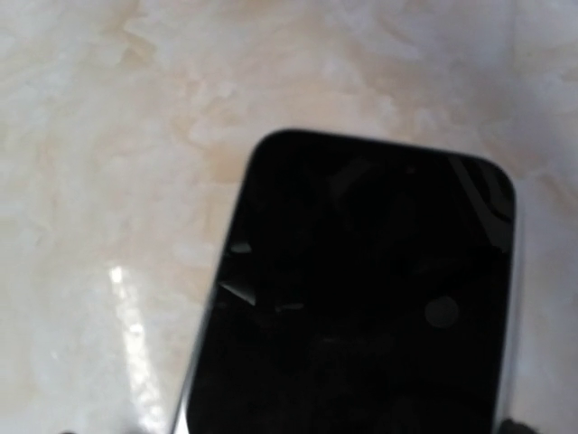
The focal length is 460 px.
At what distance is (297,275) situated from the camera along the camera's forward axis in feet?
0.367

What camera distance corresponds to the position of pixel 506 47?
13.9 cm

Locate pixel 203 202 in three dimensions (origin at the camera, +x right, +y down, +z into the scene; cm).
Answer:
(-2.3, -0.4, 12.8)

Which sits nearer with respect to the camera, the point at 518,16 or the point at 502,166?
the point at 502,166

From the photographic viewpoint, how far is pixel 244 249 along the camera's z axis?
0.116 metres

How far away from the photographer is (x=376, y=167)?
0.121m

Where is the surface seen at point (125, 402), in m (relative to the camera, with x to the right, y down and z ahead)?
(-0.040, 0.047, 0.108)

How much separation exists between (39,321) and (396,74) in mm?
130

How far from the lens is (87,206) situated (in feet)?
0.433

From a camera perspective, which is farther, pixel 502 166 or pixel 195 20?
pixel 195 20

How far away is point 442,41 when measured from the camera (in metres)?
0.143

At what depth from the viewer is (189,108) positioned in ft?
0.466

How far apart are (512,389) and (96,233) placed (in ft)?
0.389

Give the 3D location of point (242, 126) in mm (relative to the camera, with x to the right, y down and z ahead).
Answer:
(-13, -27, 137)

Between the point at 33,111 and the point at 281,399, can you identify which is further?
the point at 33,111

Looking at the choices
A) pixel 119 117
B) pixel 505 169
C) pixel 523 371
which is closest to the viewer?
pixel 523 371

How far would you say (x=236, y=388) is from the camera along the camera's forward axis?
105 millimetres

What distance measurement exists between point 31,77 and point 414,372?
16.5 centimetres

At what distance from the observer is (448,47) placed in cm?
14.1

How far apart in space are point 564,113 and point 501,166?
3.1 centimetres

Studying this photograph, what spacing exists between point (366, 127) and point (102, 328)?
0.093 metres

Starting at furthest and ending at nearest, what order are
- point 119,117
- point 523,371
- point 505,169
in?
point 119,117
point 505,169
point 523,371

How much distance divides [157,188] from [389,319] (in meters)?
0.075
